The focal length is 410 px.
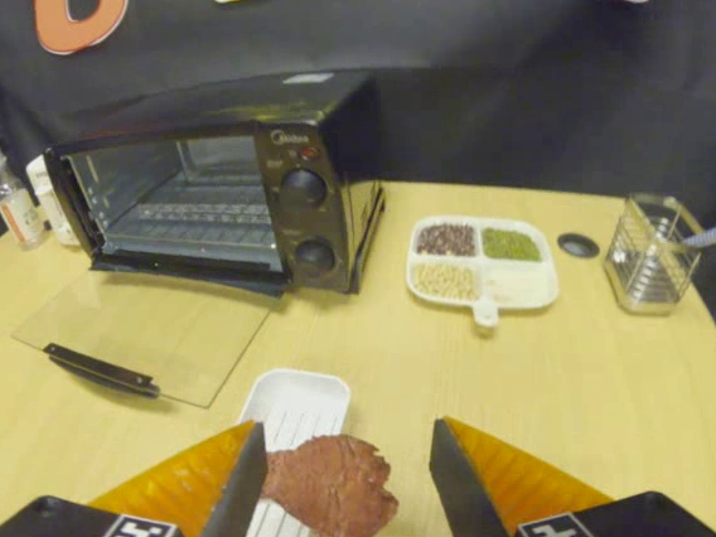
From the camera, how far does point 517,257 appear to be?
419 mm

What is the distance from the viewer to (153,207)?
19.79 inches

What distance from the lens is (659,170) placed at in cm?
58.1

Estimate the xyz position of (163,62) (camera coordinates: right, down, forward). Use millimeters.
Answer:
(-351, -430, 581)

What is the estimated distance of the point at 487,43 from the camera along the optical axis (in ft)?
1.67

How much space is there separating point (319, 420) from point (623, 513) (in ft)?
0.76

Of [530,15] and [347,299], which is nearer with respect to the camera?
[347,299]

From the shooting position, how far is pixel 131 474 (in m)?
0.24

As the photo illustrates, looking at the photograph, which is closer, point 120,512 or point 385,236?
point 120,512

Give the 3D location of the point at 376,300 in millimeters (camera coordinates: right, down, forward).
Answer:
(18, 36, 399)

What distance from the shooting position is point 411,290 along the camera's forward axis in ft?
1.28

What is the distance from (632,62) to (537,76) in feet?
0.61

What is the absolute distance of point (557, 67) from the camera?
511 millimetres

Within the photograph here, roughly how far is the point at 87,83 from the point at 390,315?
2.573 feet

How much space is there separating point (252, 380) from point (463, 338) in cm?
18.8

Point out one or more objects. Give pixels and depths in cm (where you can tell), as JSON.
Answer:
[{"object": "white tray", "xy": [290, 426], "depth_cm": 26.2}, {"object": "divided white dish", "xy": [482, 265], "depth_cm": 40.9}, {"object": "bench", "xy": [605, 401], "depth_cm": 27.3}, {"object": "clear holder", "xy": [648, 256]}, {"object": "toaster oven", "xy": [221, 193], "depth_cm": 51.7}]

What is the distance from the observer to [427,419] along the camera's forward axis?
0.28 metres
